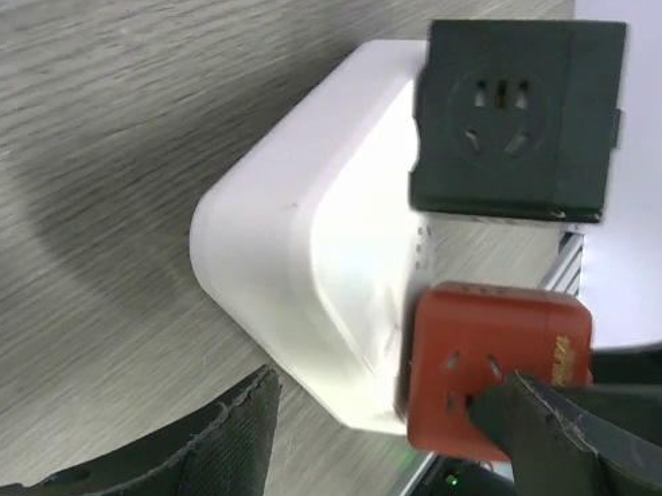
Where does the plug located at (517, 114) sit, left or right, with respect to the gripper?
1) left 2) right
2) right
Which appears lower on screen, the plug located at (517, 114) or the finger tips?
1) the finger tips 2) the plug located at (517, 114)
1) the finger tips
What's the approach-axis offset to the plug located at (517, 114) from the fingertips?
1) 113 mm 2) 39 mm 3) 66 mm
3) 66 mm
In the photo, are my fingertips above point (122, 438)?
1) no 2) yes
2) yes
